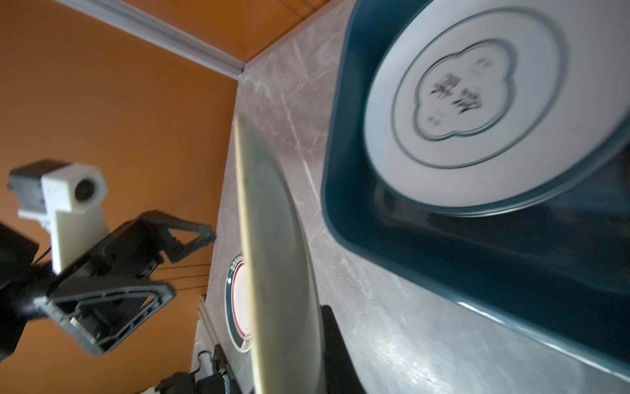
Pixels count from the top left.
Operator: In this picture, how far from the camera is the point at 330,372? Answer in a sentence.
Robot: The camera is separated from the point at 330,372 by 6.1 centimetres.
Operator: Please report the distance between the lens and the point at 118,186. Tell me briefly.
Robot: The depth of the point at 118,186 is 58.5 centimetres.
Operator: I want to know how far the point at 335,206 is from the point at 79,213. Answer in a sentence.
Robot: The vector from the point at 335,206 to the point at 79,213 has a length of 23.7 centimetres.
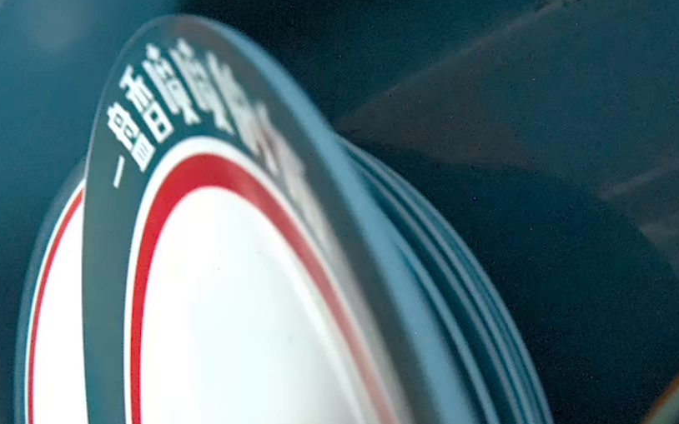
Operator: In this picture, how far from the camera is the point at 536,185? Answer in a sentence.
Robot: The camera is separated from the point at 536,185 by 12.1 centimetres.
Operator: Please report the distance between the lens and the point at 615,195. Tell me briefly.
Robot: The depth of the point at 615,195 is 11.1 centimetres.
Operator: I want to know how far the point at 666,201 is from the point at 456,3. Answer in a sentence.
Robot: The vector from the point at 666,201 to the point at 456,3 has a length of 5.8 centimetres.
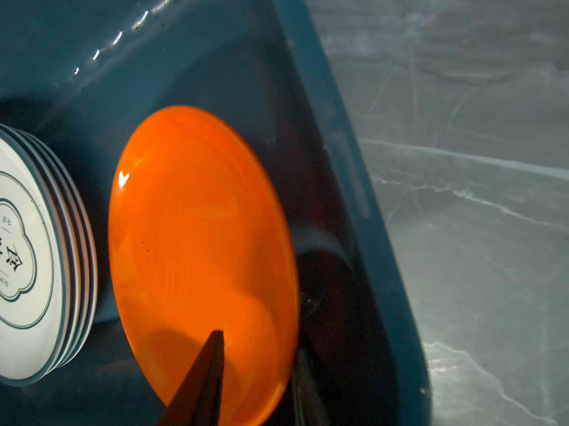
Operator: In this picture, how far from the camera is the point at 387,241? Answer in a sentence.
Robot: The camera is separated from the point at 387,241 by 13.5 centimetres.
Operator: Please report the distance between the lens and the point at 512,251. Tell me briefly.
Robot: The depth of the point at 512,251 is 12.5 centimetres.
Operator: I want to know how far the point at 180,204 is from the point at 181,252. Answer in a sentence.
Robot: The vector from the point at 180,204 to the point at 181,252 has a length of 2.6 centimetres.
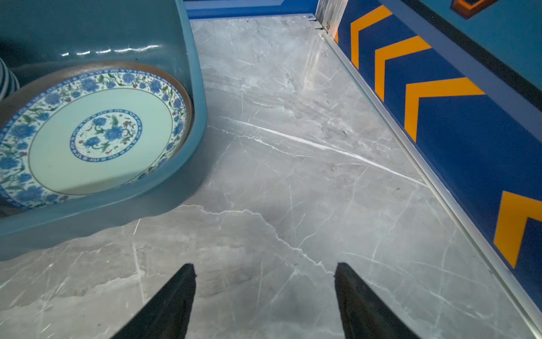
Operator: In this picture, how far from the camera is the point at 391,176? Answer in a sentence.
Robot: The camera is separated from the point at 391,176 by 19.9 centimetres.
Operator: Please report the distance between the lens and the point at 71,147. Tell me briefly.
Robot: The depth of the point at 71,147 is 15.4 centimetres.
Operator: I want to know how far the point at 71,147 is from the point at 172,259. Answer in a sentence.
Robot: The vector from the point at 71,147 to the point at 172,259 has a length of 11.8 centimetres.
